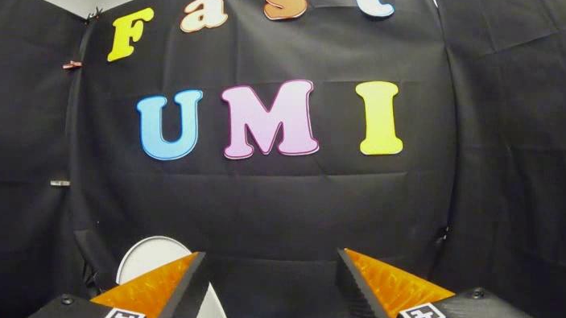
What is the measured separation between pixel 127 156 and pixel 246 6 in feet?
3.097

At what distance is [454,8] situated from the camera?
0.733m

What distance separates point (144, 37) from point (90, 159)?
0.742 metres

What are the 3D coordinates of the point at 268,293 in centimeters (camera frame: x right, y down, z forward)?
(-5.4, 63.4, 95.2)

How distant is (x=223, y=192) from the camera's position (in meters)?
0.963

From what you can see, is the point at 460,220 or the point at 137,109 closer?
the point at 460,220

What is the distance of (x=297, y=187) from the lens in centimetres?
92.8

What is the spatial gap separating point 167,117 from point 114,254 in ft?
2.746

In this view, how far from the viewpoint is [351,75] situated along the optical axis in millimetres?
918

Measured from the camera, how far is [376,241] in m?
0.898

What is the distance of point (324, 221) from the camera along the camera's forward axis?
3.005 ft

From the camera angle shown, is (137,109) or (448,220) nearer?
(448,220)

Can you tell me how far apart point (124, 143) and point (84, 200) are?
445mm

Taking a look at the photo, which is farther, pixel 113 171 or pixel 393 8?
pixel 113 171

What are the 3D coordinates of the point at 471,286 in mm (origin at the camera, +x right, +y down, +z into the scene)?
(714, 560, 686)

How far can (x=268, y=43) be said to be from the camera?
97.5cm

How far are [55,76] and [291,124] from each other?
4.242 ft

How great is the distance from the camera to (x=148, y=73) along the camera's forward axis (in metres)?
1.028

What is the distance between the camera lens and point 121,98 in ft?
3.392

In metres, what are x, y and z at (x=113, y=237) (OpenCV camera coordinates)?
(-0.815, 0.446, 1.034)

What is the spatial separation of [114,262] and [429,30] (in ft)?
6.340
